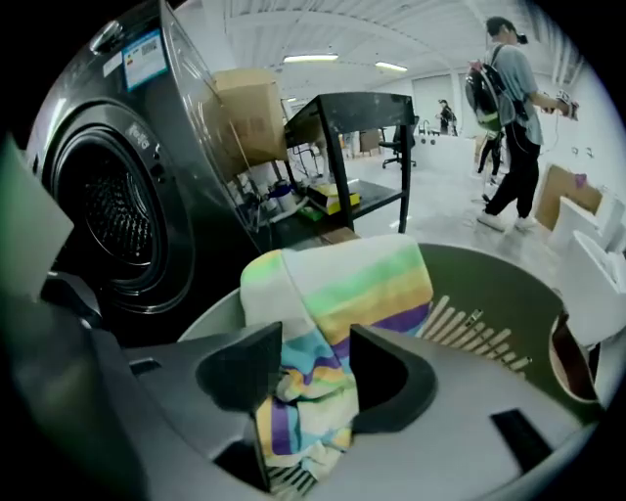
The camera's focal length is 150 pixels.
What's the depth of the spot at pixel x=189, y=286 in this frame? -> Roughly 10.1 in.
Say how much deeper the spot at pixel x=286, y=188 sits than the spot at pixel x=310, y=132. -> Roughly 7.9 in.
Which has the larger distance to the camera, the spot at pixel x=445, y=227 or the spot at pixel x=193, y=228? -> The spot at pixel x=445, y=227.
In this image, which is closer: the spot at pixel x=242, y=306 or the spot at pixel x=350, y=231? -> The spot at pixel x=242, y=306.
